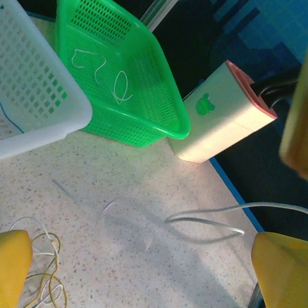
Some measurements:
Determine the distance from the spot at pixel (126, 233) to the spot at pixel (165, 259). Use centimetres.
Approximately 7.9 centimetres

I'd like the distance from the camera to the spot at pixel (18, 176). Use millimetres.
Approximately 299 millimetres

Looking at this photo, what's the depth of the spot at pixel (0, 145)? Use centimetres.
Approximately 19.5 centimetres

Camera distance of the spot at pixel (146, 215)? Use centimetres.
Approximately 41.4 centimetres

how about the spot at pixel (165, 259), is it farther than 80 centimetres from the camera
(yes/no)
No

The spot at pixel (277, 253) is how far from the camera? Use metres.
Approximately 0.080 metres

